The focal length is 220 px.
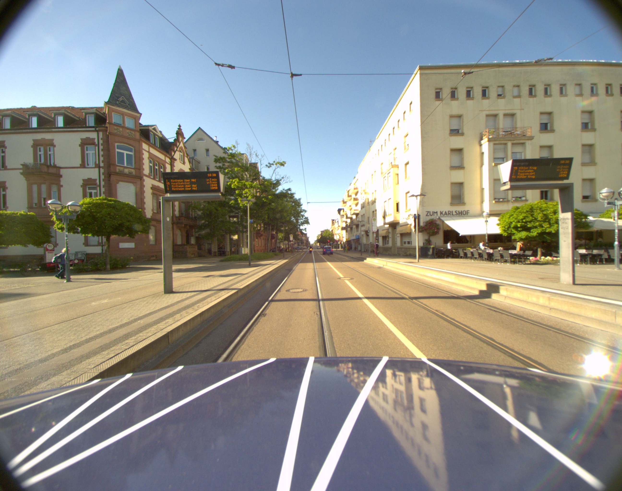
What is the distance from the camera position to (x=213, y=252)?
33.7 m

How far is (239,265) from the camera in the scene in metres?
17.2

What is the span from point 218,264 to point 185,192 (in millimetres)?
14495

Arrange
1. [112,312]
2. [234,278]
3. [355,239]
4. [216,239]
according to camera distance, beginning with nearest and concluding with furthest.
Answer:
1. [112,312]
2. [234,278]
3. [216,239]
4. [355,239]

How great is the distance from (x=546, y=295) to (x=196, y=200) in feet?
30.7

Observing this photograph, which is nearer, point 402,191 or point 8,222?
point 8,222

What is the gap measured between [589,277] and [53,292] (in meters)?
21.6

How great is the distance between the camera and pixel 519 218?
1456 centimetres

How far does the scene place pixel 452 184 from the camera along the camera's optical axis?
2142 centimetres

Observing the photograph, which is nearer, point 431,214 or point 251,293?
point 251,293

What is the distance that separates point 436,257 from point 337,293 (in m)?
15.3

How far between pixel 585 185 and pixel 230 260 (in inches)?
1413

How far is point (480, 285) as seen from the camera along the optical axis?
22.2ft

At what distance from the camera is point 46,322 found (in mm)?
4655

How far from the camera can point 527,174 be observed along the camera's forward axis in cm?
594

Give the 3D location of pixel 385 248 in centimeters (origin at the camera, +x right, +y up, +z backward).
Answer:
(1083, -10, -3218)

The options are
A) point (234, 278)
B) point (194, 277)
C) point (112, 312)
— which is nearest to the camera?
point (112, 312)

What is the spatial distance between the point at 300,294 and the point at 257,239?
4123cm

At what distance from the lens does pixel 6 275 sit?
50.4 ft

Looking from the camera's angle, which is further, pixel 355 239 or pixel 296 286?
pixel 355 239

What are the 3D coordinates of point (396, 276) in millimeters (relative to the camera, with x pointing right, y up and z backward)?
(4296, -1457, -11197)

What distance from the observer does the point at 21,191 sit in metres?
21.8

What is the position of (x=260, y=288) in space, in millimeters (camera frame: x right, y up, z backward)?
(-1927, -1516, -8173)
